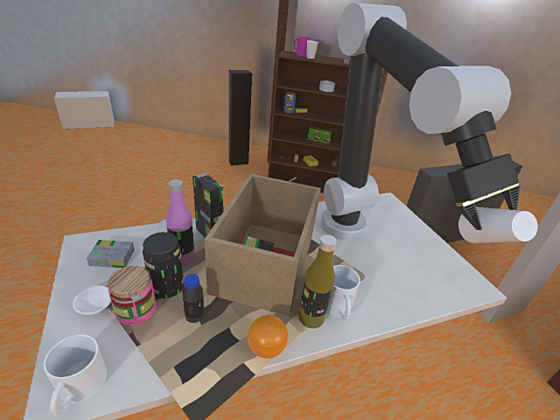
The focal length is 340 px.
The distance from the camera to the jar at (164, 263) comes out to 72.0 centimetres.
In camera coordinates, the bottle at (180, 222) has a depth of 79.4 centimetres.
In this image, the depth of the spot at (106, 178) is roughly 260.6 centimetres.
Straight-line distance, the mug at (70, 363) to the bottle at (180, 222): 34.0 centimetres.
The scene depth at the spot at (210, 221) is 90.8 centimetres.
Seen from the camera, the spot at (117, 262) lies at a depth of 84.1 centimetres.
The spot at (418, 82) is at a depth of 60.1 centimetres.
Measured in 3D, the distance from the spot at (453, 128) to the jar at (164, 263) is 60.9 centimetres.
